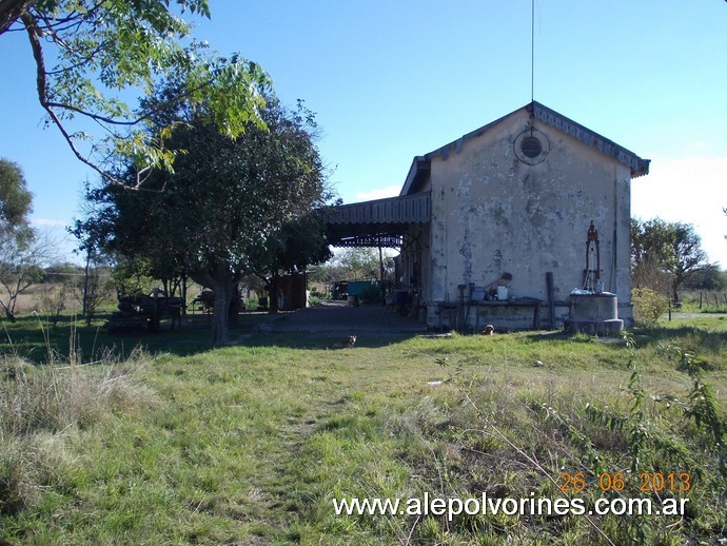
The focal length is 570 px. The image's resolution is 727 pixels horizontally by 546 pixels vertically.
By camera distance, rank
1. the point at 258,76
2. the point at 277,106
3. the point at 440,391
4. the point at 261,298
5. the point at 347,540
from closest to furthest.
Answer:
the point at 347,540 < the point at 258,76 < the point at 440,391 < the point at 277,106 < the point at 261,298

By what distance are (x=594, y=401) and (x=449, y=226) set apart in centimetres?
1188

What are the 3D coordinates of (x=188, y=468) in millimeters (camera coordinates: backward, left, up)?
(-5085, 1578, -1758)

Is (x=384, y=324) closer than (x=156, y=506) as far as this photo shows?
No

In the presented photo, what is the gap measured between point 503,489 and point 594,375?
5506 millimetres

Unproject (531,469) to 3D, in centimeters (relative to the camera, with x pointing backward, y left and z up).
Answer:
(-479, -142, -166)

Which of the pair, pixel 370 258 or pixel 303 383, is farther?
pixel 370 258

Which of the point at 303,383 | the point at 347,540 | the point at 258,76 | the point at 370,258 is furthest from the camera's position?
the point at 370,258

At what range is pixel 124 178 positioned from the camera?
1321cm

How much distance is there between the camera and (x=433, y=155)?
17377mm

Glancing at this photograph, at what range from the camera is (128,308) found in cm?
1795

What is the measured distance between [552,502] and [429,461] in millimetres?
1184

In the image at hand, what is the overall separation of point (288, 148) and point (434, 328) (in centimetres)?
718

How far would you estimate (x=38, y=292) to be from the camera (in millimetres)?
27111

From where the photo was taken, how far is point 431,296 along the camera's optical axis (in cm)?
1761

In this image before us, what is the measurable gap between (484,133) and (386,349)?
8.03m

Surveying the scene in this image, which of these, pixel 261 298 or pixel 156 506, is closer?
pixel 156 506

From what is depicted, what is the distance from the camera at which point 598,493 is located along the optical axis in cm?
391

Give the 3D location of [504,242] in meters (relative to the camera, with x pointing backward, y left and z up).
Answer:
(-17.64, -4.39, 0.94)

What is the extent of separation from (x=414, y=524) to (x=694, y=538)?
1940 mm

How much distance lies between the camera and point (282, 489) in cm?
478

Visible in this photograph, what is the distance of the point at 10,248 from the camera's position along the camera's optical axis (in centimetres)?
2499

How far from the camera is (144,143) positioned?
717cm
